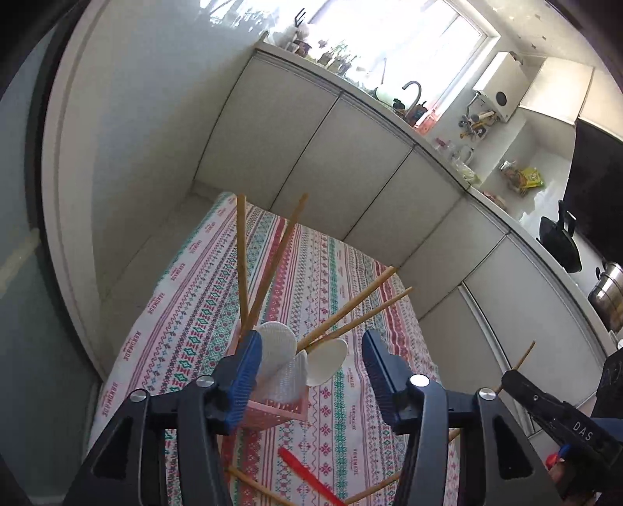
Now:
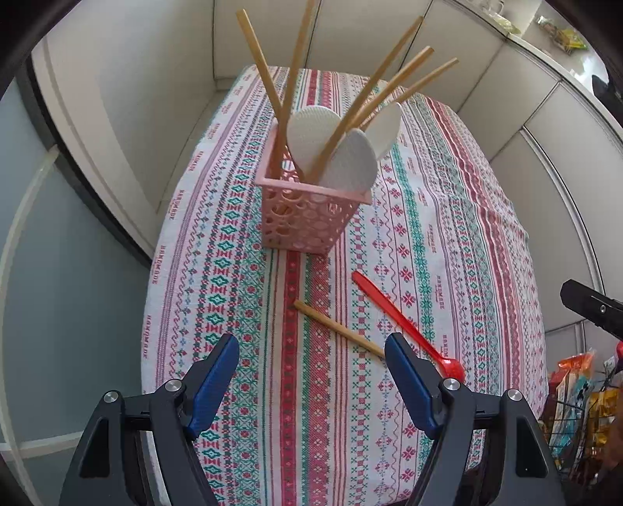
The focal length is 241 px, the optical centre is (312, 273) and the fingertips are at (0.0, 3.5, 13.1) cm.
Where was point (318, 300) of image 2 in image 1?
[248, 466]
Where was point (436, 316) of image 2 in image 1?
[350, 480]
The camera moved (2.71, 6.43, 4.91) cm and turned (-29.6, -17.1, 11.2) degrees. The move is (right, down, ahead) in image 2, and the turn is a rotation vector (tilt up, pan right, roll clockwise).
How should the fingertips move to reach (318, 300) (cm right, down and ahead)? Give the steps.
Match in image 1: (248, 466)
Lens distortion: too large to triangulate
Depth by eye ≈ 23.0 cm
Right of the camera = (x − centre x) × depth ÷ focal length = (318 − 312) × 23.0 ÷ 241 = 0.6 cm
Down from the camera = (y − centre y) × depth ÷ focal length = (300 − 273) × 23.0 ÷ 241 = 2.6 cm
From the fingertips = (right, down, depth) − fingertips = (0.6, 2.6, 23.0) − (0.0, 3.5, 13.1) = (0.6, -0.9, 9.9) cm
Is that point where the fingertips would close? no
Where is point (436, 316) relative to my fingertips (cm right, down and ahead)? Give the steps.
Match in image 1: (350, 480)
Lens distortion: too large to triangulate
Depth by eye ≈ 24.9 cm
Right of the camera ≈ 14.4 cm
Down from the camera ≈ 5.0 cm
From the fingertips = (right, down, depth) − fingertips = (14.4, 5.0, 24.9) − (0.0, 3.5, 13.1) = (14.4, 1.5, 11.8) cm
Is that point where the fingertips would close? no
